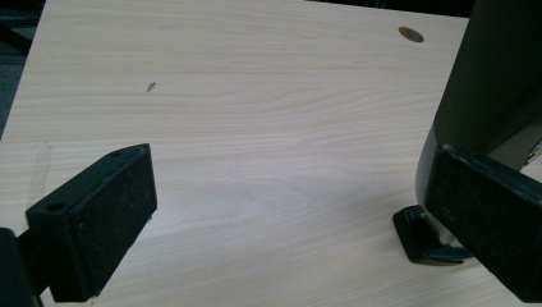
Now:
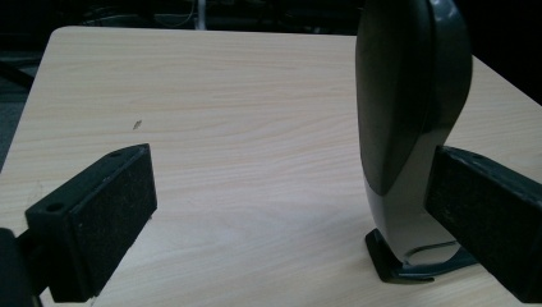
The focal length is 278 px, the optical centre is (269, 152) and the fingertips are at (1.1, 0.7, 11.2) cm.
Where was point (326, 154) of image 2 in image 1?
[351, 128]
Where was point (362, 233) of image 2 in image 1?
[390, 212]
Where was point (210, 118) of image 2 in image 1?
[229, 84]
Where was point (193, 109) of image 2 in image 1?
[211, 74]
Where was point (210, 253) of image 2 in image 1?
[234, 226]
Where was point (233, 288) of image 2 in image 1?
[259, 263]
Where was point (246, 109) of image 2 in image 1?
[266, 77]
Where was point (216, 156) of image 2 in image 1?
[237, 125]
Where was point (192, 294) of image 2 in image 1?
[217, 268]
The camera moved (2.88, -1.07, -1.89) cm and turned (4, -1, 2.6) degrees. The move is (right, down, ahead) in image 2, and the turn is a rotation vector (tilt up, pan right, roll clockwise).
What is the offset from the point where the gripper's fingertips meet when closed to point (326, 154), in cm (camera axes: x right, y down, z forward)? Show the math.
Match in image 1: (351, 128)
Lens distortion: small
Corrected for the turn = (351, 128) rotated by (-4, 1, -2.6) degrees = (355, 144)
Shift in x = 355 - 326 = 29 px
Pixels from centre = 355 - 269 = 86 px
Depth = (focal length * move right - pixels from centre * move ahead) / shift = (278 * 2.88 - 86 * (-1.89)) / 29 = (800.64 - (-162.54)) / 29 = 963.18 / 29 = 33.2 cm
Right of the camera = (x - centre x) * depth / focal length = (326 - 269) * 33.2 / 278 = 6.8 cm
Down from the camera = (y - centre y) * depth / focal length = (154 - 152) * 33.2 / 278 = 0.2 cm
From the fingertips = (right, down, depth) - fingertips = (6.8, 0.2, 33.2) - (1.1, 0.7, 11.2) = (5.7, -0.5, 22.0) cm
Between the fingers? no
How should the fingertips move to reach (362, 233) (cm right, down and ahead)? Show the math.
Match in image 1: (390, 212)
Lens distortion: small
Corrected for the turn = (390, 212) rotated by (-4, 1, -2.6) degrees = (401, 227)
Shift in x = 401 - 362 = 39 px
Pixels from centre = 401 - 269 = 132 px
Depth = (focal length * move right - pixels from centre * move ahead) / shift = (278 * 2.88 - 132 * (-1.89)) / 39 = (800.64 - (-249.48)) / 39 = 1050.12 / 39 = 26.9 cm
Right of the camera = (x - centre x) * depth / focal length = (362 - 269) * 26.9 / 278 = 9.0 cm
Down from the camera = (y - centre y) * depth / focal length = (233 - 152) * 26.9 / 278 = 7.8 cm
From the fingertips = (right, down, depth) - fingertips = (9.0, 7.8, 26.9) - (1.1, 0.7, 11.2) = (7.9, 7.1, 15.7) cm
Between the fingers? no
